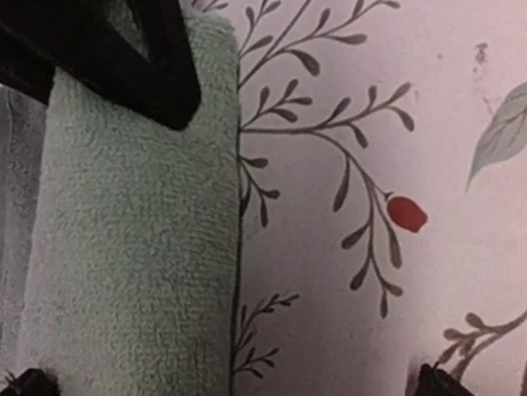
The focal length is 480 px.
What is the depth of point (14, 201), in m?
0.178
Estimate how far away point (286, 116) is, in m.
0.135
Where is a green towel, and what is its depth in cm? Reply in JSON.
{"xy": [132, 279], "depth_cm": 9.9}
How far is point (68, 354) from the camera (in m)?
0.092
